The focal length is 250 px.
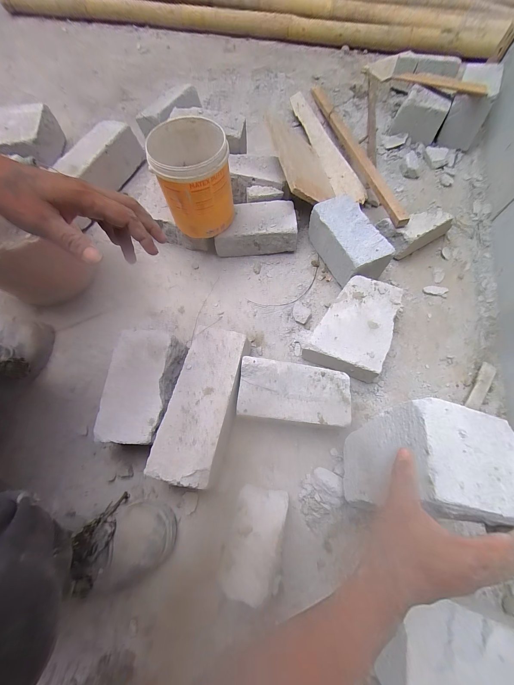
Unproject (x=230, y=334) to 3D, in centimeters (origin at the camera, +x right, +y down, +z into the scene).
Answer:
(-5.0, -1.6, 46.6)

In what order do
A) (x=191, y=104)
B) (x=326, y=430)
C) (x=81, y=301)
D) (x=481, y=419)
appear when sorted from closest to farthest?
(x=481, y=419), (x=326, y=430), (x=81, y=301), (x=191, y=104)

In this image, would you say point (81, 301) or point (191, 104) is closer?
point (81, 301)

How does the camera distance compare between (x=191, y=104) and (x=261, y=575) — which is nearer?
(x=261, y=575)

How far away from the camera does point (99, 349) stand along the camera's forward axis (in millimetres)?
578

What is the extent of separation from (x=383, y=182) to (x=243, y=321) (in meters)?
0.61

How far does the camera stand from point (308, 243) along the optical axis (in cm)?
67.2

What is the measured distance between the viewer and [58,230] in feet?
0.75

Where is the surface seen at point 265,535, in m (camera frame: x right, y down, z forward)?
(0.012, 0.265, 0.344)

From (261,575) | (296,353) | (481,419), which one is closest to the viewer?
(481,419)

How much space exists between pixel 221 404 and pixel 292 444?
168 millimetres

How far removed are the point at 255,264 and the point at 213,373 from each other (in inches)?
13.46

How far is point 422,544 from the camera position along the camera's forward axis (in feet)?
0.69

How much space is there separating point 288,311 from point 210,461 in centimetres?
35.9

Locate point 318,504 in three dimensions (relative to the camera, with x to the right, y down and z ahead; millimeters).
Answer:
(106, 279, 432)

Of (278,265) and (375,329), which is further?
(278,265)

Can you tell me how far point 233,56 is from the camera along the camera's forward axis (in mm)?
1046

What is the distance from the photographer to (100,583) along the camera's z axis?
14.73 inches

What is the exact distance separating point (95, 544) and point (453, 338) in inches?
30.65

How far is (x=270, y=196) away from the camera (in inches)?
25.01

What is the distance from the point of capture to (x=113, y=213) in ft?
0.85

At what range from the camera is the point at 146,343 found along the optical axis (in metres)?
0.46

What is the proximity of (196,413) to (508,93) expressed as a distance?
4.201 ft
